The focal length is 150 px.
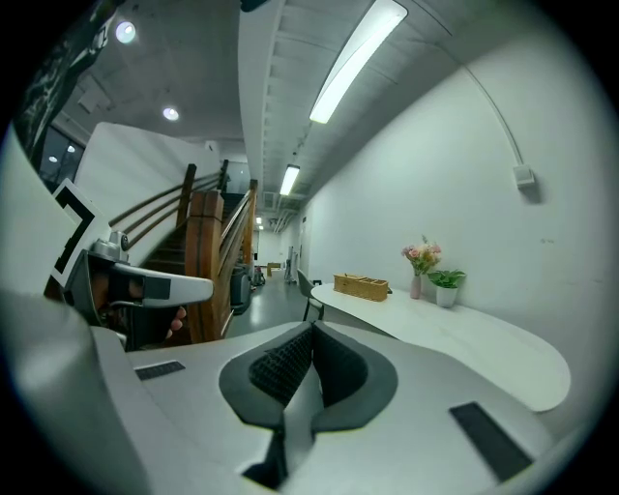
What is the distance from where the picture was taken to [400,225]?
0.987m

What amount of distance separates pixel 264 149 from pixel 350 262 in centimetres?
229.2

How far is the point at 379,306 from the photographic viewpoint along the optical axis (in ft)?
2.095

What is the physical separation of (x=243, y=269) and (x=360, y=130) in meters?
2.486

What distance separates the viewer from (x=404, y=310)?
0.575 meters

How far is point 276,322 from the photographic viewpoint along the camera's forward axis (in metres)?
1.942

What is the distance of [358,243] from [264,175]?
272.8cm

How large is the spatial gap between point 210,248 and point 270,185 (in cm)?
329.7

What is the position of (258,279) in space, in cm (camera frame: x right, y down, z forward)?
(-153.9, 84.6, 402.0)

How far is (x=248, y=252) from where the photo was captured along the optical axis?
2798mm

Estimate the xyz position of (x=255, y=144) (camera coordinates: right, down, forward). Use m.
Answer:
(-0.793, -1.480, 1.722)

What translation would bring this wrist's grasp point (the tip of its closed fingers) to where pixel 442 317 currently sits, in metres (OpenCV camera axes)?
(0.548, 0.228, 0.356)

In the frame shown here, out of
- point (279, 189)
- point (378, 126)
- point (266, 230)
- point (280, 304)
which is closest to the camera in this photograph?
point (378, 126)

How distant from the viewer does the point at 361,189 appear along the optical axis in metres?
1.480

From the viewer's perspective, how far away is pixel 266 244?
538.0 centimetres

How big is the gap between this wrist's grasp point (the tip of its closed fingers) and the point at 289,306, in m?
2.718

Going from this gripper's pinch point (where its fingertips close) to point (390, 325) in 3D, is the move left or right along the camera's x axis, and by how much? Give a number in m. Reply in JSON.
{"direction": "right", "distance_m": 0.281}

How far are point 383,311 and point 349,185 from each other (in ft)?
5.150

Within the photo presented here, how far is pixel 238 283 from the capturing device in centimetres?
201.6

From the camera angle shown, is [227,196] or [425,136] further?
[227,196]

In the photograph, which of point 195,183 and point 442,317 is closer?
point 442,317

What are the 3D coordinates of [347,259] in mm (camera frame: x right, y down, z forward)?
(412, 109, 1700)

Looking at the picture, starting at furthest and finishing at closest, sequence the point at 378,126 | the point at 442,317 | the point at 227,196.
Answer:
the point at 227,196, the point at 378,126, the point at 442,317

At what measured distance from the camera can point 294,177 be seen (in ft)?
8.065

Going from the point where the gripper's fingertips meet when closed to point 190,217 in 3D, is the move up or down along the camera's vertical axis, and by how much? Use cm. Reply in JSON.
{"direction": "up", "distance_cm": 24.7}

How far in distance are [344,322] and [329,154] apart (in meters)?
2.555

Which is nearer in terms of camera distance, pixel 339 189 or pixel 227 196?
pixel 339 189
